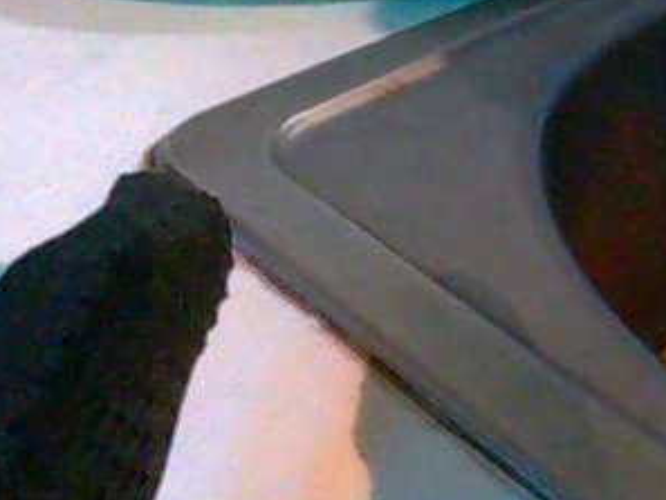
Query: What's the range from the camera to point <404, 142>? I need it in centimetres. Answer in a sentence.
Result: The z-distance from the camera to point <404, 142> is 20.8 centimetres.
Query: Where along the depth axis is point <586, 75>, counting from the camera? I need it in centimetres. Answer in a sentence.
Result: The estimated depth of point <586, 75> from the camera is 24.1 centimetres.
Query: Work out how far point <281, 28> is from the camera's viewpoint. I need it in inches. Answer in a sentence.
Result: The distance from the camera to point <281, 28> is 10.3 inches.
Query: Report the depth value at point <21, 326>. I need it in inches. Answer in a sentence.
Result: The range from the camera to point <21, 326> is 2.9 inches.
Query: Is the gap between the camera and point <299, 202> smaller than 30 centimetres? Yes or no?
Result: yes
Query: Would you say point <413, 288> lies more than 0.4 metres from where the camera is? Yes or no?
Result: no
